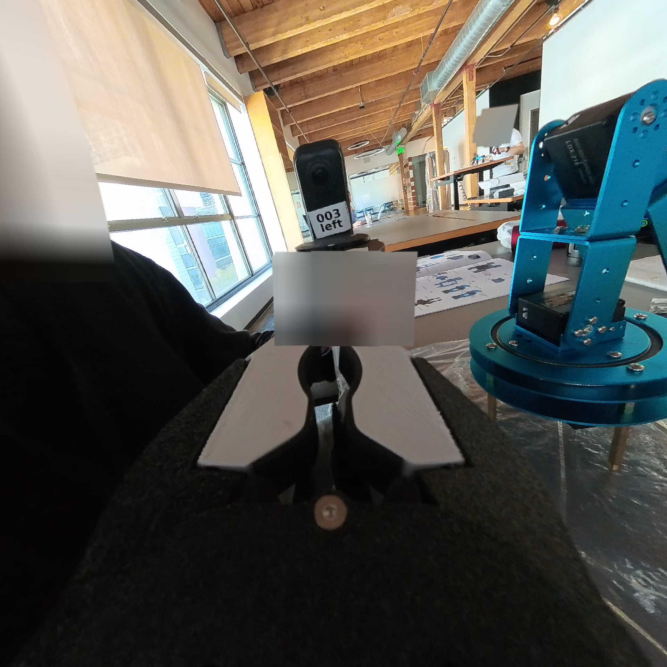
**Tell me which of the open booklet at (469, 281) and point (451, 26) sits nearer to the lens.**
The open booklet at (469, 281).

